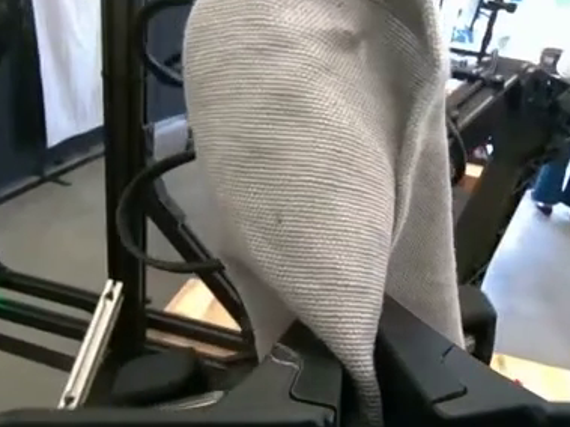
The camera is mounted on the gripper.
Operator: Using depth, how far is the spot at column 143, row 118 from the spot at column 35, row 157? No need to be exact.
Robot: roughly 2.65 metres
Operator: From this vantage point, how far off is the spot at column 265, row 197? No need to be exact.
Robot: 0.09 metres, roughly.
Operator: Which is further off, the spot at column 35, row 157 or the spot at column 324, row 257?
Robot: The spot at column 35, row 157 is further.
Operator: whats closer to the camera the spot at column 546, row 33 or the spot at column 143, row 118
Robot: That would be the spot at column 143, row 118.
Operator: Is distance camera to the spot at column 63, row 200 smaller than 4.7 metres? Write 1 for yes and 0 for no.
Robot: 1
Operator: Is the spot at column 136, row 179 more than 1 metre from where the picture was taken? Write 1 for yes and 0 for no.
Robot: 0
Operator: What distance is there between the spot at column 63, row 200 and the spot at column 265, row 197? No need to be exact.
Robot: Somewhere around 2.88 metres.
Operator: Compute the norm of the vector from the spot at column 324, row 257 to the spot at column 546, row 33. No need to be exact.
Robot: Estimated: 4.50 metres.
